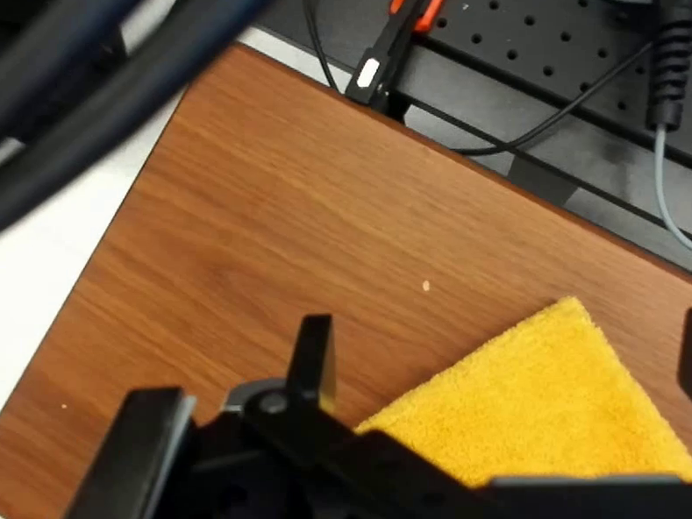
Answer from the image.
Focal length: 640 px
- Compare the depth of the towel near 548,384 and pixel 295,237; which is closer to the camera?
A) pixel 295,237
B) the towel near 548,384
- B) the towel near 548,384
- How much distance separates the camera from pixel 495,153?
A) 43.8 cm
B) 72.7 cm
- A) 43.8 cm
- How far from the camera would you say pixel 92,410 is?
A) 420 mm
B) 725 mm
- A) 420 mm
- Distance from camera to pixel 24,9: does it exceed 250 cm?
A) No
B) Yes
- A) No
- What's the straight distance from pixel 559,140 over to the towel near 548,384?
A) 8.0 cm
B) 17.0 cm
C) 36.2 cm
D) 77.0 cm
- B) 17.0 cm
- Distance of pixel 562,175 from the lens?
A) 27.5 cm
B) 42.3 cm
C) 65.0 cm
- B) 42.3 cm
